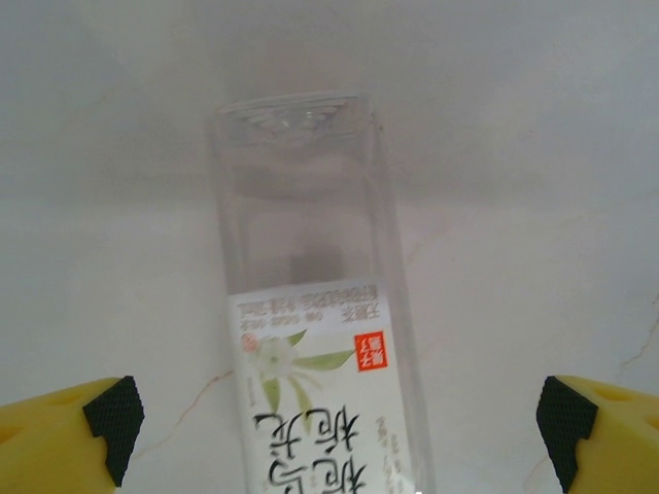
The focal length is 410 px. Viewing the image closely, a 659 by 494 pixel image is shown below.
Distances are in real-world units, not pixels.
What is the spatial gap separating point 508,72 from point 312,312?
0.160 meters

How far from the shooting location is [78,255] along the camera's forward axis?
186mm

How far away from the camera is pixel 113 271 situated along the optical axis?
0.187m

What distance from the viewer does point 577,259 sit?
0.198 meters

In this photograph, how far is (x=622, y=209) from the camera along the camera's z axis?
201mm

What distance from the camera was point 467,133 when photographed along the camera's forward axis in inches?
7.88

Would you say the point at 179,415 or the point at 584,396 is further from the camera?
the point at 179,415

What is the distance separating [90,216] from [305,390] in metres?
0.131

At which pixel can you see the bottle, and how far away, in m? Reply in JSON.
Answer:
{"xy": [305, 257], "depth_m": 0.192}

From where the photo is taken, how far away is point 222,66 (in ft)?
0.643

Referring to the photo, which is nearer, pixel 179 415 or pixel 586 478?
pixel 586 478

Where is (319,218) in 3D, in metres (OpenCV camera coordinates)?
(-0.005, -0.013, 0.193)

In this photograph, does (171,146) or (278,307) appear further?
(171,146)

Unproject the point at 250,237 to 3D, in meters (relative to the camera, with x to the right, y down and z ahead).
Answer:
(-0.037, -0.004, 0.191)

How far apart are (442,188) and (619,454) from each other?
14.4 cm

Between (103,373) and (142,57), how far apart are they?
151mm

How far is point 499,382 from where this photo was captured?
192mm

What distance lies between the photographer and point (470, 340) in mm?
193
